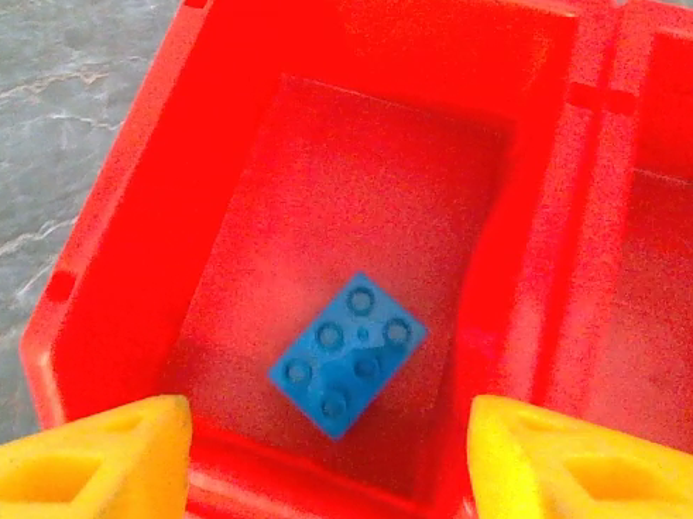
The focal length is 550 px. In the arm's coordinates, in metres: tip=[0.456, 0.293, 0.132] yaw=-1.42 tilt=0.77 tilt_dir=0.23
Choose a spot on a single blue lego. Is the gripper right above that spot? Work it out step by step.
Single blue lego: at (350, 354)
Spot straight below the gripper: (352, 409)
Gap right in the picture ≈ 0.000 m
Gap up in the picture ≈ 0.018 m
Picture right, in the arm's axes = (cos(yaw), sin(yaw)) = (cos(-1.42), sin(-1.42)) = (0.150, -0.989)
Picture up, in the arm's axes = (-sin(yaw), cos(yaw)) = (0.989, 0.150)
Move = gap right × picture right + gap up × picture up = 0.000 × (0.150, -0.989) + 0.018 × (0.989, 0.150) = (0.018, 0.003) m
Target = tip + move = (0.456, 0.293) + (0.018, 0.003) = (0.474, 0.296) m
Length of the move = √(0.018² + 0.003²) = 0.018 m
Lined up (within 0.02 m)? 0.018 < 0.02, so yes
